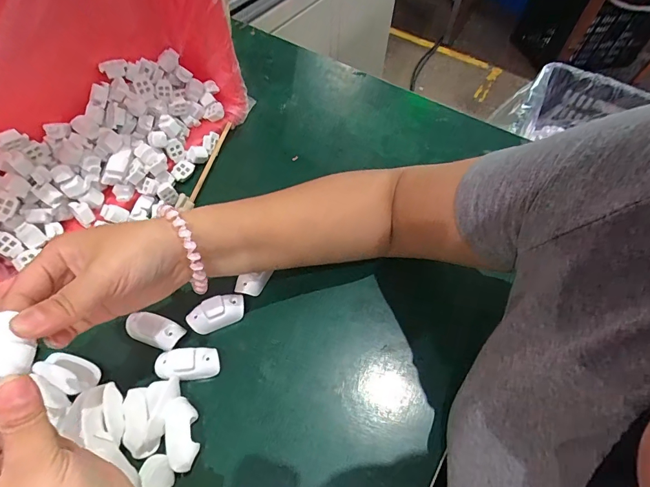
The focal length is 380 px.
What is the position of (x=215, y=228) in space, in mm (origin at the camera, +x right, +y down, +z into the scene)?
(-83, -11, 287)

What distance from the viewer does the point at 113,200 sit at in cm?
41.6

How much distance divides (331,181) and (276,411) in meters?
0.205

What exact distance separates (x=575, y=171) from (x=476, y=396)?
15.3 cm

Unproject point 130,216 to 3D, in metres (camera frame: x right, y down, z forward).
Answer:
(-0.205, -0.029, 0.399)

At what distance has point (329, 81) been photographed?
0.540m

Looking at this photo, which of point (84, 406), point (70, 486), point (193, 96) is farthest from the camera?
point (193, 96)

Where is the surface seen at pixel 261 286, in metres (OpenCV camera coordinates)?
(-0.062, 0.042, 0.369)

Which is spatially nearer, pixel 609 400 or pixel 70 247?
pixel 609 400

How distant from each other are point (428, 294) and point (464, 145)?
0.225 meters

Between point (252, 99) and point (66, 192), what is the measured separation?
253 millimetres

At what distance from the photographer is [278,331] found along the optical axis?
0.359 metres

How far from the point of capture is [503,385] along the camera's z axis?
229mm

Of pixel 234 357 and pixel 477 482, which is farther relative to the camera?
pixel 234 357

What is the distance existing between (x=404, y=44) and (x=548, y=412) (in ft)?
6.762

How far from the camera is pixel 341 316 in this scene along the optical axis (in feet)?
1.217

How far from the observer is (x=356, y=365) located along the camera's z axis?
347 mm

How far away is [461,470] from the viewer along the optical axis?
257mm

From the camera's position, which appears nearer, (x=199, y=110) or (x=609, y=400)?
(x=609, y=400)

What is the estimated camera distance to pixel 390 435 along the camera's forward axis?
315 millimetres

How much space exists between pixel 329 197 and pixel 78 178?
0.843 feet

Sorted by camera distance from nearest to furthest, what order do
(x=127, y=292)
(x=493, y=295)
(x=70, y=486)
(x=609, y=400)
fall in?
1. (x=609, y=400)
2. (x=70, y=486)
3. (x=127, y=292)
4. (x=493, y=295)

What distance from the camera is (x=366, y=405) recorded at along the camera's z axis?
32.8cm
